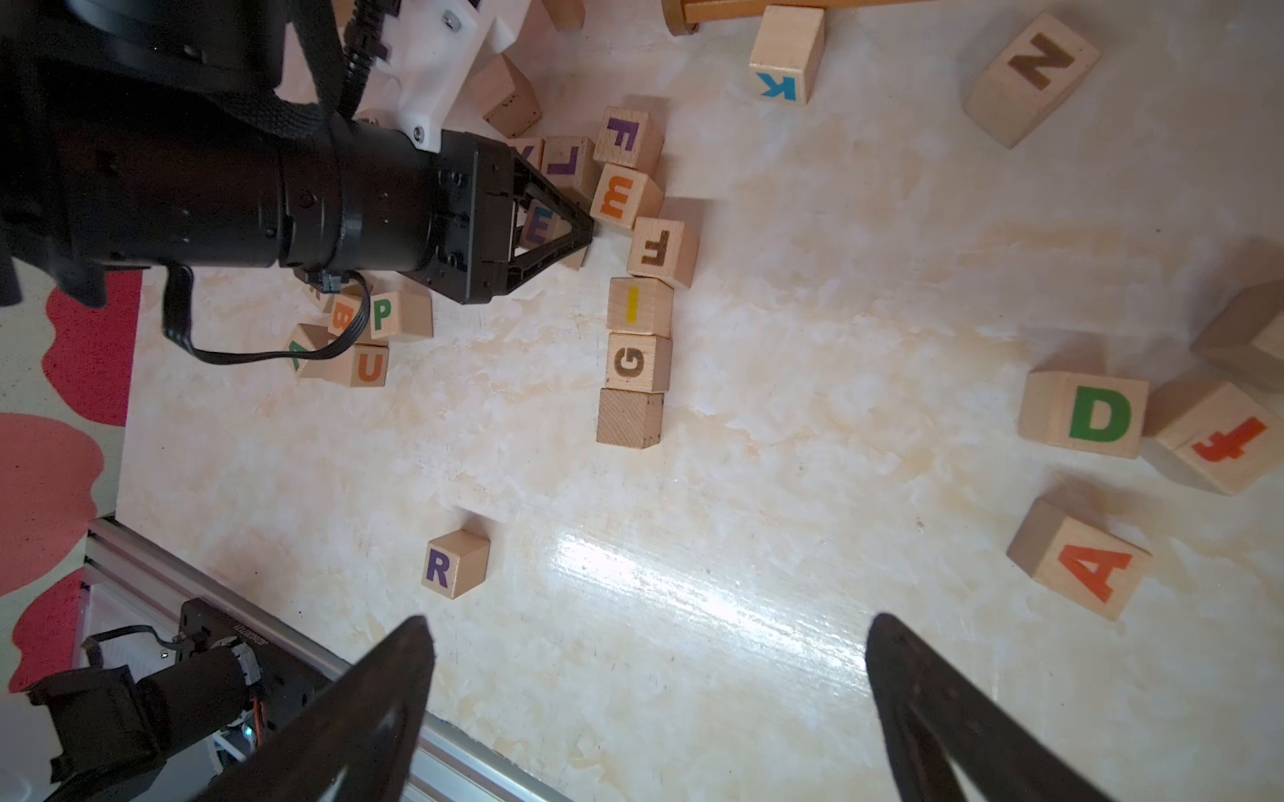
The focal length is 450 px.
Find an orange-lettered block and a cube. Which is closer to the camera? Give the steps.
Orange-lettered block: at (630, 196), depth ≈ 25.3 cm
Cube: at (1027, 81), depth ≈ 18.8 cm
Depths: 18.8 < 25.3
Closer to the camera: cube
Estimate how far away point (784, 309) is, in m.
0.251
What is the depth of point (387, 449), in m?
0.358
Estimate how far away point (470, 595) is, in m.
0.325
